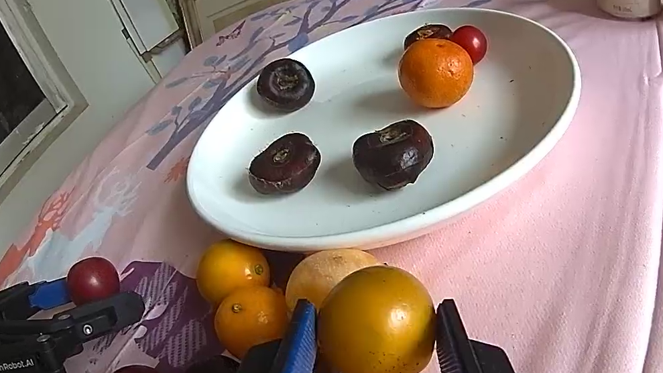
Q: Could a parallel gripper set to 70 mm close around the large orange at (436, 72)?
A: yes
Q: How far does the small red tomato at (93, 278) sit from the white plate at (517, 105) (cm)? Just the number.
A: 28.5
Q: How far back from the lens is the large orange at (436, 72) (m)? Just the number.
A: 0.234
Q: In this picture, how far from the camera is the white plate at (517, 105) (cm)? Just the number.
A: 23.7
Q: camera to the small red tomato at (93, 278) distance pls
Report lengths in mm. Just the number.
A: 211
